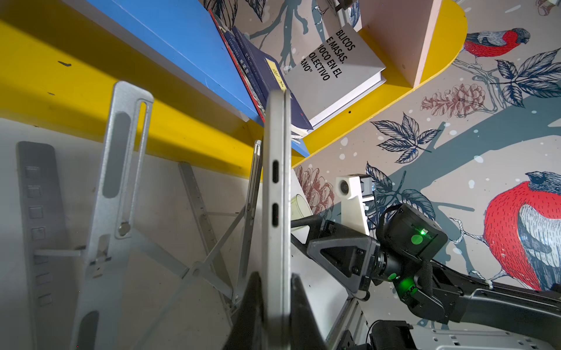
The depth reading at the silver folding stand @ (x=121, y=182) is 11.4 centimetres.
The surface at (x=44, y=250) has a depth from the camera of 15.0 centimetres.
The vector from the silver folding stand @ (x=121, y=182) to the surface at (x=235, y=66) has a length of 25.5 centimetres.
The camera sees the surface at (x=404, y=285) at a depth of 26.4 centimetres.
